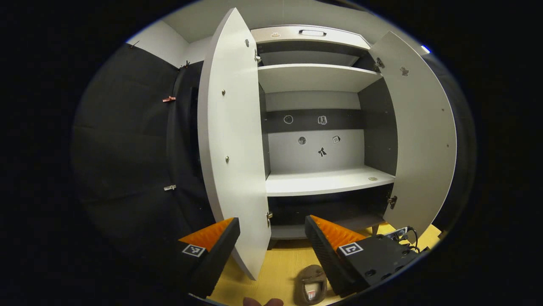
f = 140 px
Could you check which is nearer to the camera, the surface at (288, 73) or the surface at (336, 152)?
the surface at (288, 73)
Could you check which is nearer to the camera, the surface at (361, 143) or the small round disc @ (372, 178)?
the small round disc @ (372, 178)
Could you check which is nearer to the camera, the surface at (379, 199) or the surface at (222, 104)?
the surface at (222, 104)
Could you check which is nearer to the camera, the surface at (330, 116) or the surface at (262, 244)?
the surface at (262, 244)
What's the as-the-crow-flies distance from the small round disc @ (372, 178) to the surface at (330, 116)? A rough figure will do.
~0.38 m
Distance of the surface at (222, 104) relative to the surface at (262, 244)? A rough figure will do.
~0.38 m
